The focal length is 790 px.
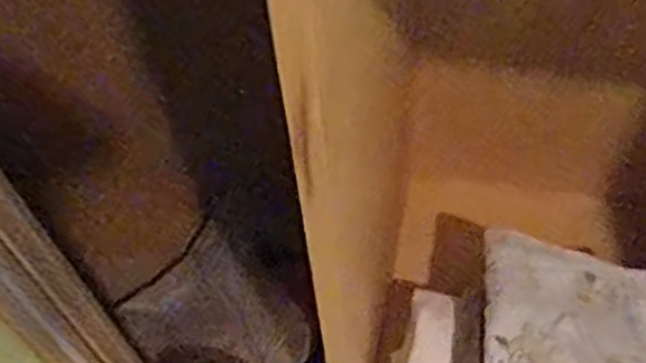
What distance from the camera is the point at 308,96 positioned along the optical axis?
1.051 m

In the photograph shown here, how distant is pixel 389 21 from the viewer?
40.71 inches

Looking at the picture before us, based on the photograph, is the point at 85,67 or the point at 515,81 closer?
the point at 85,67

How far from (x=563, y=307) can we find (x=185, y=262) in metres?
0.461

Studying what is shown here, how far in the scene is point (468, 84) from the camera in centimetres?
112.8

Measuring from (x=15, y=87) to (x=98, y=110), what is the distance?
8.8cm

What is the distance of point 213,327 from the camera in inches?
40.55

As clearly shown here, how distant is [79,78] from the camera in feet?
2.813

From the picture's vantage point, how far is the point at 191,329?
3.334 feet

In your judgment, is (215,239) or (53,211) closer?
(53,211)

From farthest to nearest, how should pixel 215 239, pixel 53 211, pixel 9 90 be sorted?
pixel 215 239 > pixel 53 211 > pixel 9 90

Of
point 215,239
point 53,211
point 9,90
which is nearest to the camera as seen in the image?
point 9,90

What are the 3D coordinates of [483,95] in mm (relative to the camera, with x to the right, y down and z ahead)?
(231, -122, 1122)

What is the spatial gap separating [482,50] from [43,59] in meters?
0.569

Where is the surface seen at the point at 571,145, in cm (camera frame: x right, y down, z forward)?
(34.7, -5.1, 108.1)

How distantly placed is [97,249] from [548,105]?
0.618 meters

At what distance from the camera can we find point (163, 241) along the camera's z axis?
0.980 metres

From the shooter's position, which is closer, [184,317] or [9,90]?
[9,90]

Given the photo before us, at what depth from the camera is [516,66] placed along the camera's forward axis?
109.0 cm

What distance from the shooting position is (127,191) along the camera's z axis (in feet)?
3.067

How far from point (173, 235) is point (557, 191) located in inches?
20.85

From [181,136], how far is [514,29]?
46.4 cm

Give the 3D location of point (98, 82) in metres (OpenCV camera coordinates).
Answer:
(-0.232, -0.102, 0.871)
